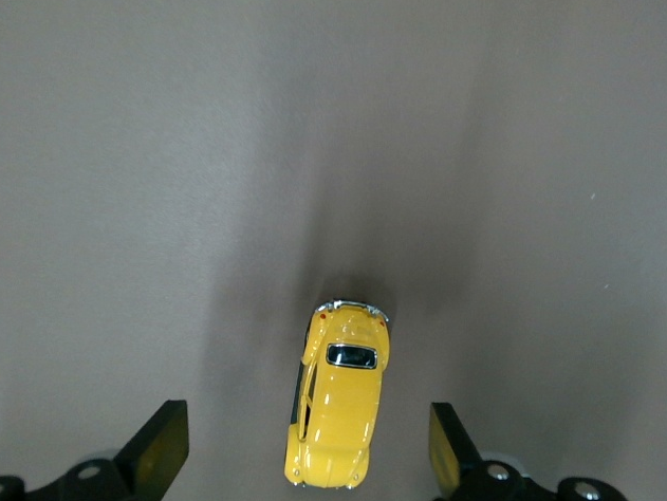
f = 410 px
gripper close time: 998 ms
Query: Estimate the distance between the camera and the yellow beetle car located at [338, 409].
Result: ~0.197m
Query: How far is the yellow beetle car located at [338, 409] located from the spot at pixel [560, 110]?
Result: ~0.206m
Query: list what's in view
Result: A yellow toy car on a plain grey surface, with two dark gripper fingers at the bottom edge.
Query: What depth would a depth sensor at the camera report for the spot at pixel [625, 373]?
Result: ~0.258m
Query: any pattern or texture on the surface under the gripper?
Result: It's mostly plain grey with no printed pattern, just soft shadows and a few tiny light specks.
Query: In this picture, how far from the camera is the spot at pixel [321, 123]?
Result: ~0.220m
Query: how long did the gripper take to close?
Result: The gripper took 998 ms to close.
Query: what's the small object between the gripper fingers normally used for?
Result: It's a toy car, normally used for play or display.
